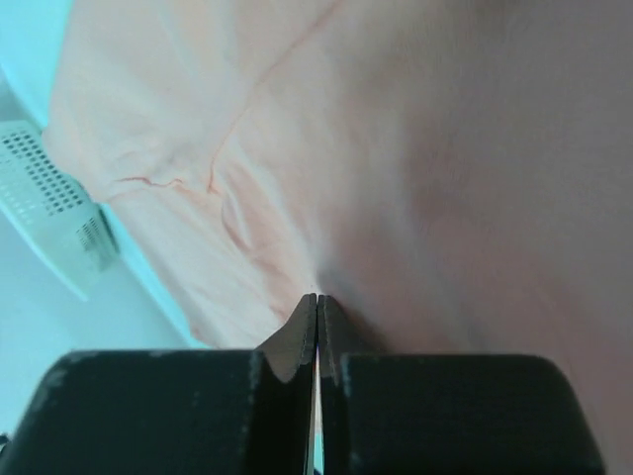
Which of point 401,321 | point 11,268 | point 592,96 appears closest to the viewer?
point 592,96

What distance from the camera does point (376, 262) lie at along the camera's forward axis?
0.422 feet

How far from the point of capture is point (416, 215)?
10.6 centimetres

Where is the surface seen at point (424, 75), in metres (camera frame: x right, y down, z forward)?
(0.023, -0.036, 0.084)

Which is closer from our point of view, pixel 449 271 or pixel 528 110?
pixel 528 110

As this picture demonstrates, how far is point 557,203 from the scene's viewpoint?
7.9 centimetres

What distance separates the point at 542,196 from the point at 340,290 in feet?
0.284

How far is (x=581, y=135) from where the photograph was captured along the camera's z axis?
6.9 cm

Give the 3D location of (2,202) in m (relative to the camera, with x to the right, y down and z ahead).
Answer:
(-0.418, -0.050, 0.501)

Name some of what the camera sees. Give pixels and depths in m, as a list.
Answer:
- pink fabric (446, 148): 0.090 m

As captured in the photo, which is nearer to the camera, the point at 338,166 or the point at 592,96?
the point at 592,96

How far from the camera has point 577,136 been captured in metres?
0.070

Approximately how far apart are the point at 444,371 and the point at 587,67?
59 millimetres

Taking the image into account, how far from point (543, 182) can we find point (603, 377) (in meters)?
0.051

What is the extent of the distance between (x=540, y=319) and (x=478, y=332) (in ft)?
0.067

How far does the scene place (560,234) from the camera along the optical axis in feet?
0.270

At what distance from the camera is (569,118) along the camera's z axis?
6.9cm

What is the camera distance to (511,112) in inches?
2.97
